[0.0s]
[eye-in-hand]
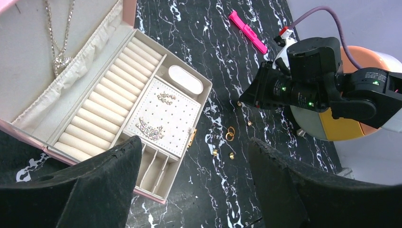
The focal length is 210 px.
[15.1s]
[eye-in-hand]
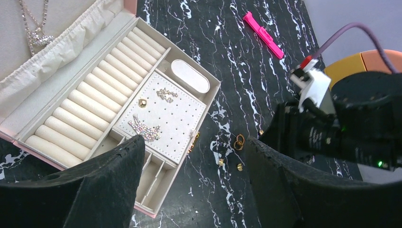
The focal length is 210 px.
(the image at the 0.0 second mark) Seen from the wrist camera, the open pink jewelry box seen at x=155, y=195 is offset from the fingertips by 2.3 inches to the left.
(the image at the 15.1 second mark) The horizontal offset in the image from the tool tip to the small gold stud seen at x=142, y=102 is 2.9 inches to the left.
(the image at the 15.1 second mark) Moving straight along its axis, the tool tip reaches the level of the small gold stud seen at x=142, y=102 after 4.3 inches.
